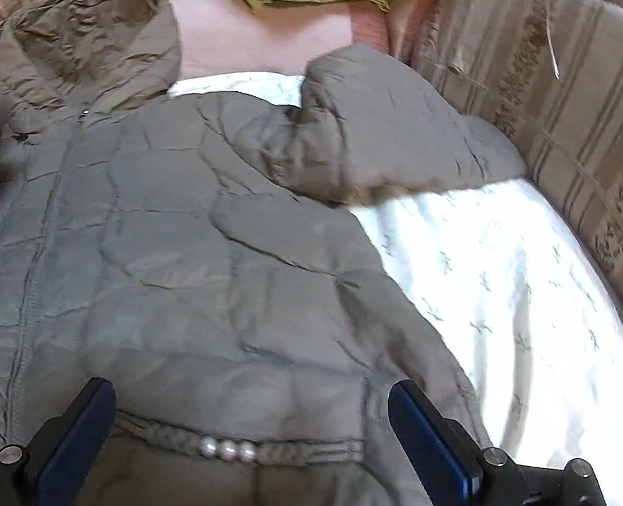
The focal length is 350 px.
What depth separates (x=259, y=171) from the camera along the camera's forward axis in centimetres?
32.4

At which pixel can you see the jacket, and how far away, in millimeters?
(202, 288), 209 millimeters

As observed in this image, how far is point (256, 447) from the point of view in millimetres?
149

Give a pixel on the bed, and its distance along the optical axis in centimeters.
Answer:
[515,299], 28.0 centimeters

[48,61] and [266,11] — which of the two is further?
[266,11]

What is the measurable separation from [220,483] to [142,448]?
43 millimetres

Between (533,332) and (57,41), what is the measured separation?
681 mm

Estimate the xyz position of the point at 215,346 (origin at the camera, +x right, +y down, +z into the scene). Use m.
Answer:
(-0.052, 0.052, 0.183)

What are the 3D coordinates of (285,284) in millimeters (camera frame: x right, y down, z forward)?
(-16, 19, 217)

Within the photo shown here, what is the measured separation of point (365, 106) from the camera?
0.32m

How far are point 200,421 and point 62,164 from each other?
322 mm

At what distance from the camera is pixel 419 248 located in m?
0.30

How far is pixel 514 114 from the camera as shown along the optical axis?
0.45m

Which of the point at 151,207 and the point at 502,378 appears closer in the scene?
the point at 502,378

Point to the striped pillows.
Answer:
(601, 128)

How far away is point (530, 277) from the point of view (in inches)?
11.83

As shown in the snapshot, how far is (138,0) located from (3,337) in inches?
19.16

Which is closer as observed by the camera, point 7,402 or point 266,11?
point 7,402

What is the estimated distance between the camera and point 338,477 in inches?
5.79

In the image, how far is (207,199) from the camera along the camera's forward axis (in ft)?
0.96
